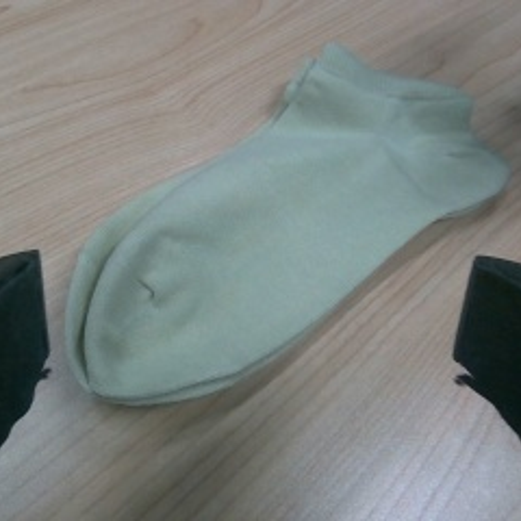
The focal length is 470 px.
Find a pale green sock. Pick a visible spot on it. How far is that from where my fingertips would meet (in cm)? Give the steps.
Where the fingertips would meet: pixel (248, 292), depth ≈ 11.4 cm
Pale green sock: pixel (229, 257), depth ≈ 17.2 cm
Ahead = object depth - fingertip depth = 17.2 - 11.4 = 5.8 cm
Right of the fingertips ≈ -0.2 cm
Down from the fingertips ≈ -0.9 cm
Straight-line distance = √(ahead² + right² + down²) = √(5.8² + (-0.2)² + (-0.9)²) = 5.9 cm
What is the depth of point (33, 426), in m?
0.138
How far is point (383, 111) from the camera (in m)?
0.201
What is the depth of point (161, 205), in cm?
16.3
